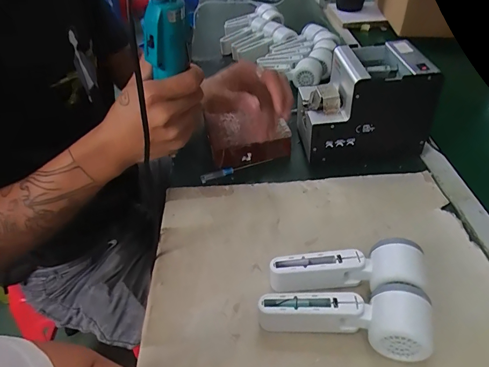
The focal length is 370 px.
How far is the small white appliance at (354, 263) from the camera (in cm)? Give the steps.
Endpoints: (269, 269), (424, 263)
Physical size ≈ 17.2 cm
Apparent size = √((424 - 269)² + (269 - 263)²) = 155 px
Depth = focal length · physical size / apparent size = 370 · 17.2 / 155 = 41.1 cm
